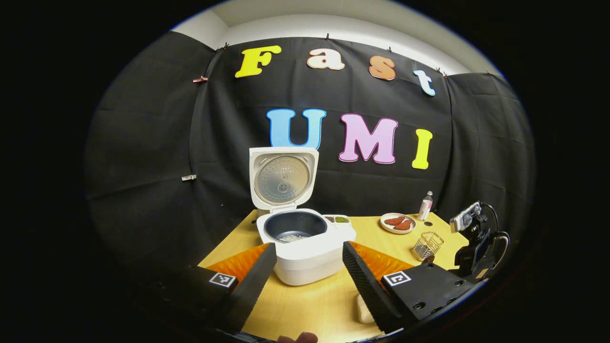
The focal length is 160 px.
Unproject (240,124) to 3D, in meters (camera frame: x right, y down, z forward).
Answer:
(-0.386, -0.332, 0.797)

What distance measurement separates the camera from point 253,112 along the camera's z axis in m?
0.786

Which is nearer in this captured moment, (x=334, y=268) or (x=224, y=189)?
(x=334, y=268)

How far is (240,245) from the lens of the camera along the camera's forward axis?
1.678 ft

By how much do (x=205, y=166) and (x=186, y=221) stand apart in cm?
43.4

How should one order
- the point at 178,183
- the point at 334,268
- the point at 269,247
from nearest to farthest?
the point at 269,247 → the point at 334,268 → the point at 178,183

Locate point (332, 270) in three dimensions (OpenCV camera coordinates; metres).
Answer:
(0.075, 0.311, 0.347)

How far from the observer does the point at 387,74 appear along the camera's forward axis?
0.672 m

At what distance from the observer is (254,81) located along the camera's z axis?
2.434 feet

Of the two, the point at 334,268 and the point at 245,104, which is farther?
the point at 245,104

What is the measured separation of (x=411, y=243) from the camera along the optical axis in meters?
0.489

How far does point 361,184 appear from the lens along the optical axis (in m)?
0.842

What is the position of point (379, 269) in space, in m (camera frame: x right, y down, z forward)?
(0.054, 0.080, 0.082)

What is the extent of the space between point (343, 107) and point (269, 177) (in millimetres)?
618

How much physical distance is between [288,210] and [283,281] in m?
0.298

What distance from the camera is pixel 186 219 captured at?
706 millimetres

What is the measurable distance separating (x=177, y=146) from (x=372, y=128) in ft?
3.764

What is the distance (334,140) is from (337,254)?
0.653m

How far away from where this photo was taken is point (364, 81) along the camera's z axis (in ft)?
2.332

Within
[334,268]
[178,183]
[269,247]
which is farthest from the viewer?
[178,183]

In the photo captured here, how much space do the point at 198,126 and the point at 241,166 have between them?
42.4 centimetres

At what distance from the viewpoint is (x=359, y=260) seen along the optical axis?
0.101 m

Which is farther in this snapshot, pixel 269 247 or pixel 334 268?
pixel 334 268
